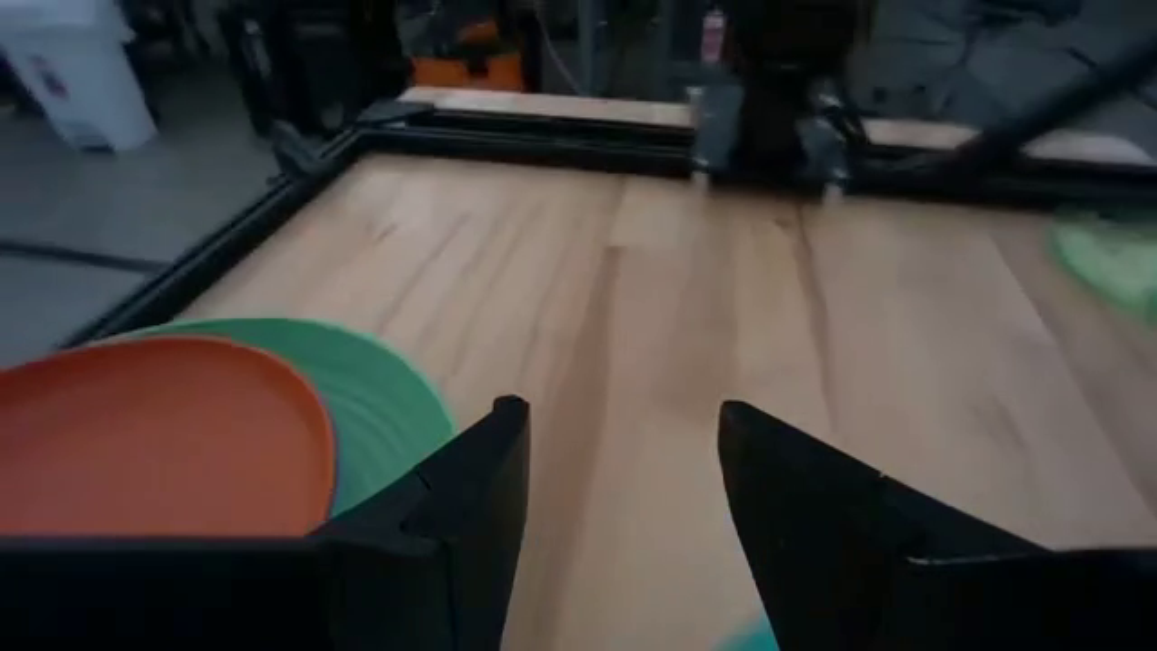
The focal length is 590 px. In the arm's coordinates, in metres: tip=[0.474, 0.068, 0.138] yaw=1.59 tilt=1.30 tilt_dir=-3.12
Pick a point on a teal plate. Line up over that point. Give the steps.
Teal plate: at (384, 404)
Spot straight below the gripper: below the image
Gap right in the image: about -0.105 m
Gap up in the image: about 0.126 m
Image right, in the arm's axes = (cos(yaw), sin(yaw)) = (cos(1.59), sin(1.59)) = (-0.019, 1.000)
Image up, in the arm's axes = (-sin(yaw), cos(yaw)) = (-1.000, -0.019)
Move = gap right * image right + gap up * image up = -0.105 * (-0.019, 1.000) + 0.126 * (-1.000, -0.019) = (-0.124, -0.107) m
Target = tip + move = (0.474, 0.068) + (-0.124, -0.107) = (0.350, -0.039) m
Distance to move = sqrt((-0.124)^2 + (-0.107)^2) = 0.164 m
Already lined up (within 0.02 m)? 0.164 >= 0.02, so no
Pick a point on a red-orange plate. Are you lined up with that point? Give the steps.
Red-orange plate: at (167, 434)
Spot straight below the gripper: below the image
Gap right in the image: about -0.201 m
Gap up in the image: about 0.109 m
Image right, in the arm's axes = (cos(yaw), sin(yaw)) = (cos(1.59), sin(1.59)) = (-0.019, 1.000)
Image up, in the arm's axes = (-sin(yaw), cos(yaw)) = (-1.000, -0.019)
Move = gap right * image right + gap up * image up = -0.201 * (-0.019, 1.000) + 0.109 * (-1.000, -0.019) = (-0.105, -0.203) m
Target = tip + move = (0.474, 0.068) + (-0.105, -0.203) = (0.369, -0.135) m
Distance to move = sqrt((-0.105)^2 + (-0.203)^2) = 0.229 m
Lined up (within 0.02 m)? 0.229 >= 0.02, so no
